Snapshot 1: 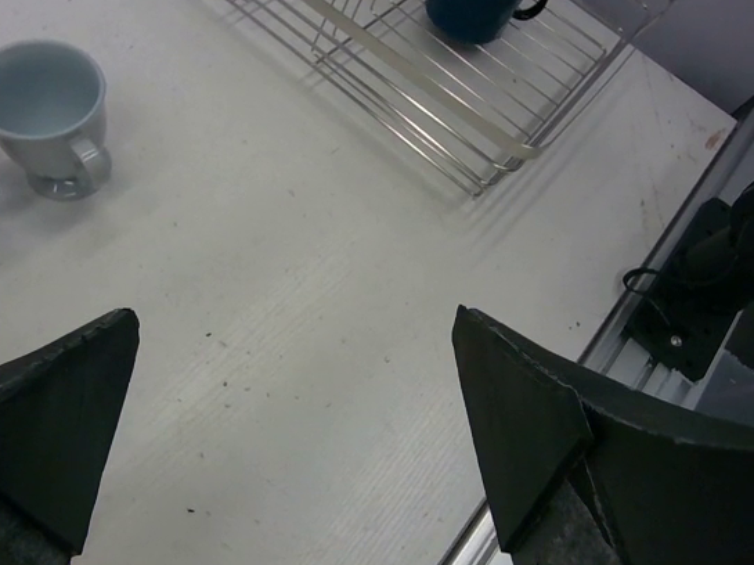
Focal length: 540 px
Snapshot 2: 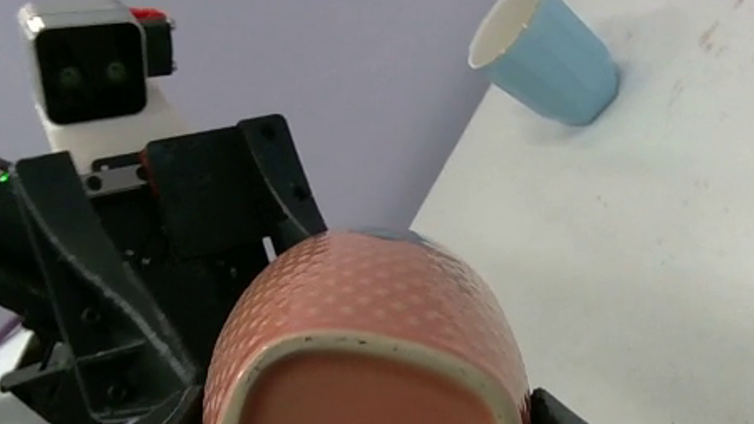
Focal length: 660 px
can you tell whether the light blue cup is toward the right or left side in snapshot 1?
Left
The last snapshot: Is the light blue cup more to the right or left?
Right
